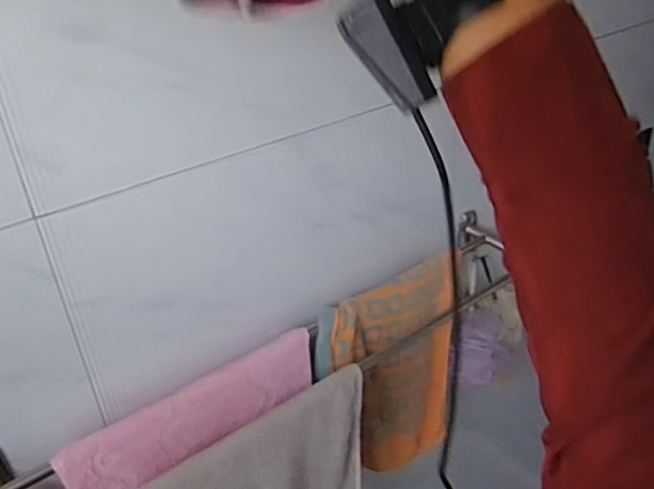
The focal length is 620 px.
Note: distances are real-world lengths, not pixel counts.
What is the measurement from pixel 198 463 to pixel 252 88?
0.42 metres

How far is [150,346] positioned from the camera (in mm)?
770

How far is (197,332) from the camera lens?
0.81m

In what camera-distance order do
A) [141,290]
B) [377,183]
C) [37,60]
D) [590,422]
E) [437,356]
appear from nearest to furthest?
[590,422] < [37,60] < [141,290] < [377,183] < [437,356]

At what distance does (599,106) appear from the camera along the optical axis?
319 mm

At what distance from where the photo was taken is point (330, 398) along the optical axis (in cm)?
79.1

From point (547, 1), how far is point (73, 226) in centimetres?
50.9

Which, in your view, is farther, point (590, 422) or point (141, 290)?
point (141, 290)

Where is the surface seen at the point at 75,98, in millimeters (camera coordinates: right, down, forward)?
(-243, -141, 593)

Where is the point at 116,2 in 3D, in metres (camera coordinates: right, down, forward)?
(-0.198, -0.228, 0.578)

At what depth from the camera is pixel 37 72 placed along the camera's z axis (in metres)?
0.56

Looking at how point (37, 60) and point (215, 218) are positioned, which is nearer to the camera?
point (37, 60)

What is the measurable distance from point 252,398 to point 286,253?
196mm

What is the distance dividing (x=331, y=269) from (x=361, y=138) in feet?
0.64

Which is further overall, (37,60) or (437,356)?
(437,356)

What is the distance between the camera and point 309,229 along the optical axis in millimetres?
837

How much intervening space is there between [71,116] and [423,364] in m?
0.66

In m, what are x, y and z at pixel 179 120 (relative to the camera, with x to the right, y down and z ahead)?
(-0.157, -0.132, 0.656)

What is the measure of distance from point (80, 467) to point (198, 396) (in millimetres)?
149

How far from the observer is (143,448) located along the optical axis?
2.368 feet

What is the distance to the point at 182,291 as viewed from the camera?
2.557ft

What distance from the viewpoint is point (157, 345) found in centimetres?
77.5

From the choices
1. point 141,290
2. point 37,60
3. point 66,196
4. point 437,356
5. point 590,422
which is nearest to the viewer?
point 590,422
